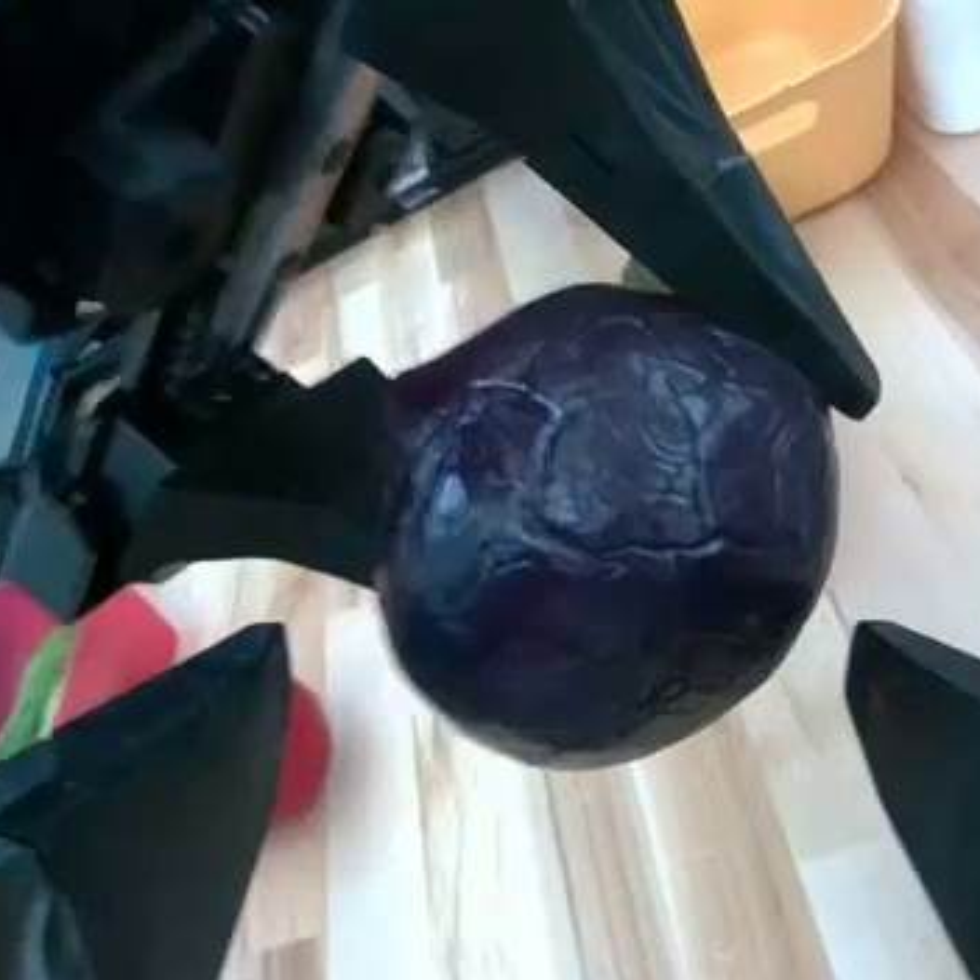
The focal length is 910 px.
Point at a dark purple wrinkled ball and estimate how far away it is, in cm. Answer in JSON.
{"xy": [610, 529], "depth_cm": 9.4}
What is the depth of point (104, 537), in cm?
15.6
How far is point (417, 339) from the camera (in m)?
0.543
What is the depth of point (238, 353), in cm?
15.4
